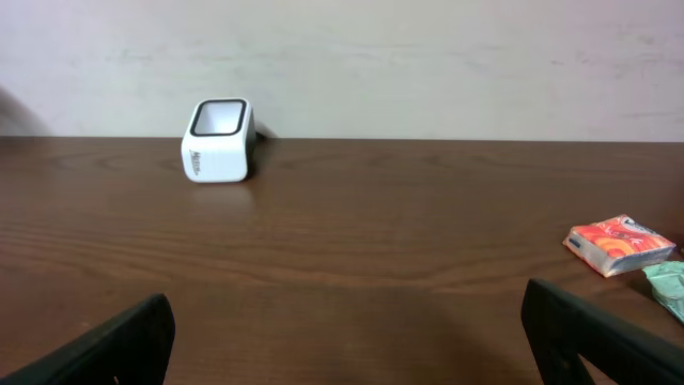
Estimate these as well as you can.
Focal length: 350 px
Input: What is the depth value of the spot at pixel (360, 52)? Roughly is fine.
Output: about 0.53 m
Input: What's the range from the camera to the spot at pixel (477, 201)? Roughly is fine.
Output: about 0.44 m
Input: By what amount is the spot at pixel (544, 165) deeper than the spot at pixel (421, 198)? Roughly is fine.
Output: about 0.07 m
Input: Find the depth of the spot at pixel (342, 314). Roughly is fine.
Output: about 0.29 m
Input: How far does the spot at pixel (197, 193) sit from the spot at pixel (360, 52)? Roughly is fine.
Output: about 0.32 m
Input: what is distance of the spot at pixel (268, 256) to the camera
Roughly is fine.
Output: about 0.36 m
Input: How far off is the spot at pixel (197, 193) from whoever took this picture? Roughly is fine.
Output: about 0.47 m
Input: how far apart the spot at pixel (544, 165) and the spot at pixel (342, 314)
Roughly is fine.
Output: about 0.40 m
